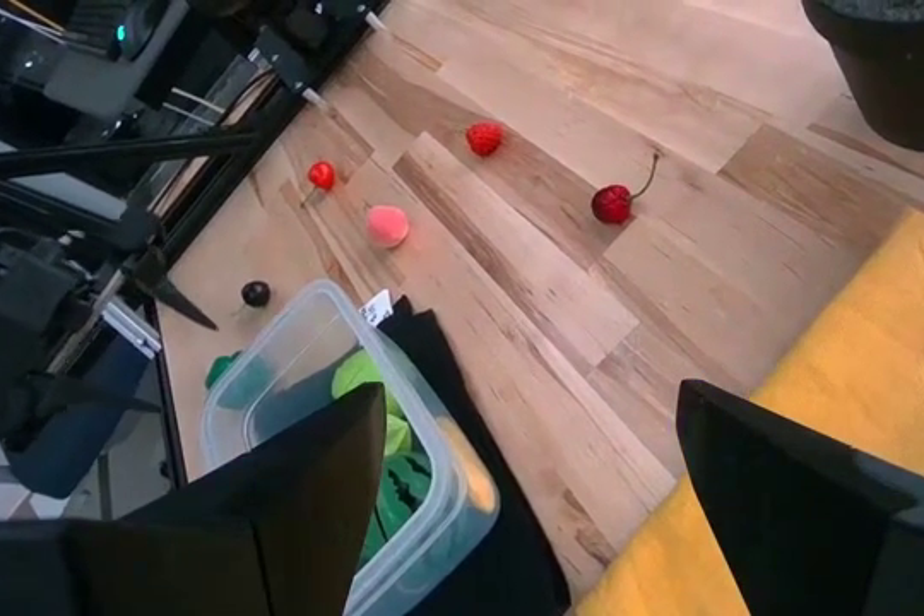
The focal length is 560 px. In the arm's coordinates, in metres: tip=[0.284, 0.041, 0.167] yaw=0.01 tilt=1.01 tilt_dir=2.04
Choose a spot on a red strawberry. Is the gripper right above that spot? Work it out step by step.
Red strawberry: pixel (485, 134)
Spot straight below the gripper: (754, 518)
Gap right in the picture ≈ -0.122 m
Gap up in the picture ≈ 0.274 m
Picture right, in the arm's axes = (cos(yaw), sin(yaw)) = (cos(0.01), sin(0.01)) = (1.000, 0.010)
Picture up, in the arm's axes = (-sin(yaw), cos(yaw)) = (-0.010, 1.000)
Move = gap right × picture right + gap up × picture up = -0.122 × (1.000, 0.010) + 0.274 × (-0.010, 1.000) = (-0.125, 0.273) m
Target = tip + move = (0.284, 0.041) + (-0.125, 0.273) = (0.159, 0.314) m
Length of the move = √((-0.125)² + 0.273²) = 0.300 m
Lined up (within 0.02 m)? 0.300 ≥ 0.02, so no
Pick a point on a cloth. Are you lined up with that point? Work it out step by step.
Cloth: pixel (899, 375)
Spot straight below the gripper: (754, 518)
Gap right in the picture ≈ 0.066 m
Gap up in the picture ≈ 0.047 m
Picture right, in the arm's axes = (cos(yaw), sin(yaw)) = (cos(0.01), sin(0.01)) = (1.000, 0.010)
Picture up, in the arm's axes = (-sin(yaw), cos(yaw)) = (-0.010, 1.000)
Move = gap right × picture right + gap up × picture up = 0.066 × (1.000, 0.010) + 0.047 × (-0.010, 1.000) = (0.066, 0.048) m
Target = tip + move = (0.284, 0.041) + (0.066, 0.048) = (0.350, 0.089) m
Length of the move = √(0.066² + 0.048²) = 0.082 m
Lined up (within 0.02 m)? 0.082 ≥ 0.02, so no
